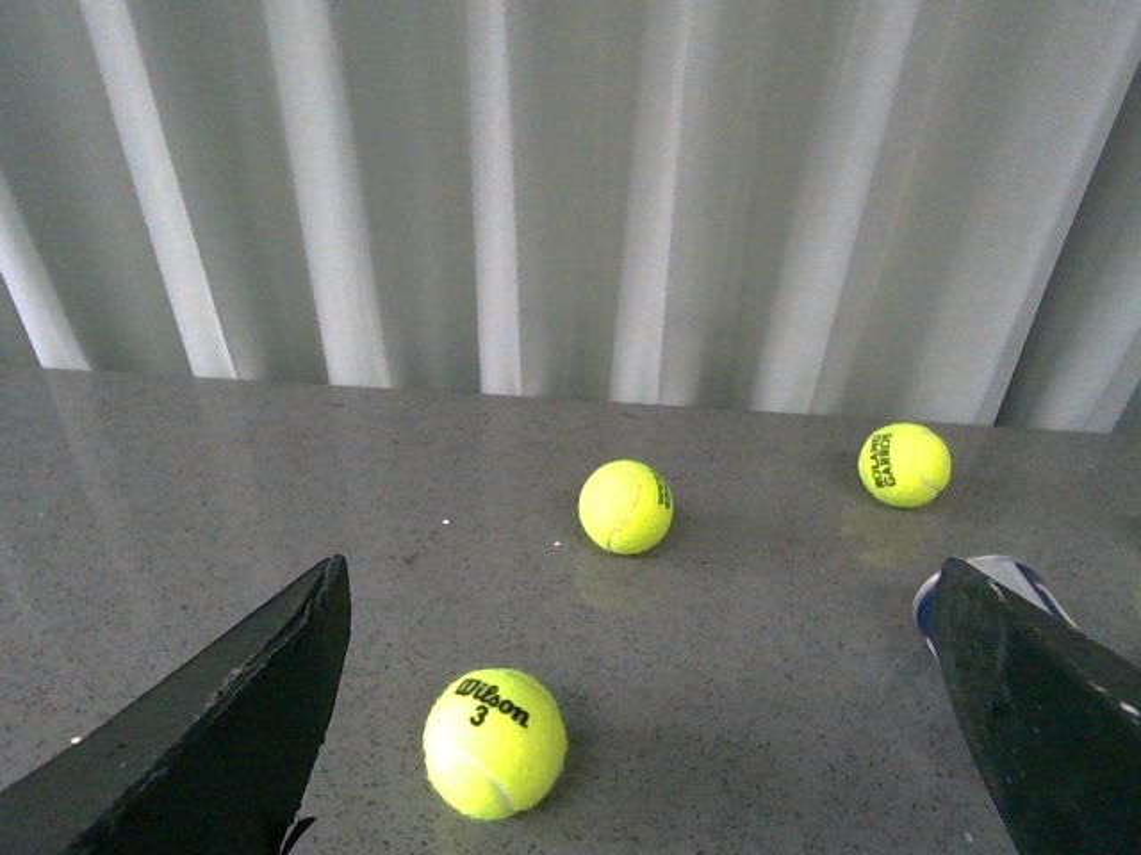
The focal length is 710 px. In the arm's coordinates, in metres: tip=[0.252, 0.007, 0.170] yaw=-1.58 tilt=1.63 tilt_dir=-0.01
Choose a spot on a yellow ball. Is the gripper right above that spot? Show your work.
Yellow ball: at (492, 729)
Going straight down, the gripper lands: below the image
Error right in the image ≈ -0.038 m
Error up in the image ≈ 0.152 m
Image right, in the arm's axes = (cos(yaw), sin(yaw)) = (cos(-1.58), sin(-1.58)) = (-0.009, -1.000)
Image up, in the arm's axes = (-sin(yaw), cos(yaw)) = (1.000, -0.009)
Move = error right × image right + error up × image up = -0.038 × (-0.009, -1.000) + 0.152 × (1.000, -0.009) = (0.152, 0.037) m
Target = tip + move = (0.252, 0.007) + (0.152, 0.037) = (0.404, 0.044) m
Length of the move = √(0.152² + 0.037²) = 0.156 m
Lined up (within 0.02 m)? 0.156 ≥ 0.02, so no
